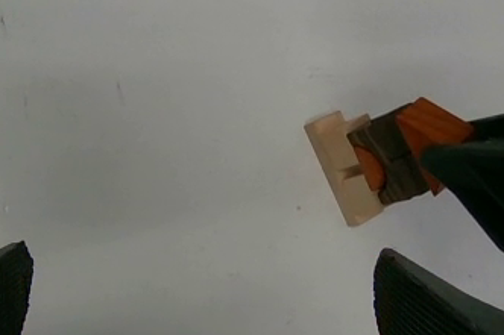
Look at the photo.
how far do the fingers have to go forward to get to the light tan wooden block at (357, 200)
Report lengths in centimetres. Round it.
20 centimetres.

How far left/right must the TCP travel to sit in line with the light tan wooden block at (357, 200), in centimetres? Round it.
Right: 11 centimetres.

